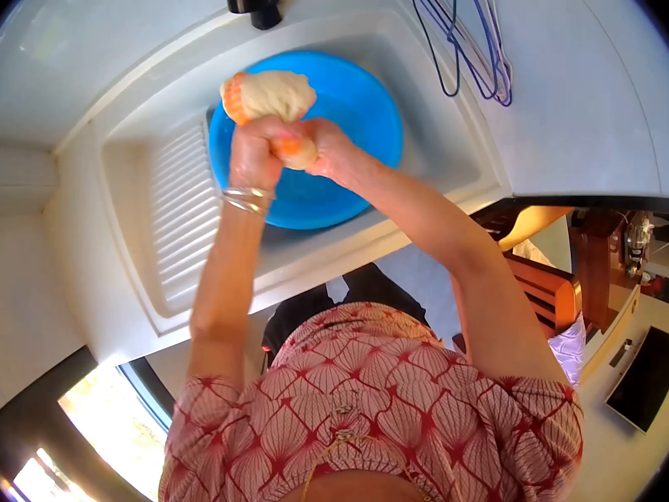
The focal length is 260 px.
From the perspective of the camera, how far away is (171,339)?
40.5 cm

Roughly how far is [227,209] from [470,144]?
0.436 meters

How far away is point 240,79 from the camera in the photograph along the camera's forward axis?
220 mm

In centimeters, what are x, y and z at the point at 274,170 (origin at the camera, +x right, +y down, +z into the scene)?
(-6.9, -9.3, 28.1)

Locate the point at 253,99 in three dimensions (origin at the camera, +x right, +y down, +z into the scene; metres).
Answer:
(-0.082, -0.155, 0.221)

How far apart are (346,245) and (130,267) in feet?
1.360

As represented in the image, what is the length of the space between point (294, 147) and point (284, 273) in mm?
211

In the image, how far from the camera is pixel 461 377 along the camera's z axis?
0.576 feet

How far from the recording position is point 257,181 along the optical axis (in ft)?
0.861

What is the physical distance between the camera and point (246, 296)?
286 millimetres

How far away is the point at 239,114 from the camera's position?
22.7 centimetres

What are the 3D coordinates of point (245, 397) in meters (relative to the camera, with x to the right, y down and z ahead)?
(-0.085, 0.140, 0.207)

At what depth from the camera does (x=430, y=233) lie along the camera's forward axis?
0.895ft

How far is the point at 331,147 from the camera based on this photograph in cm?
30.2

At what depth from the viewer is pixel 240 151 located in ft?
0.804
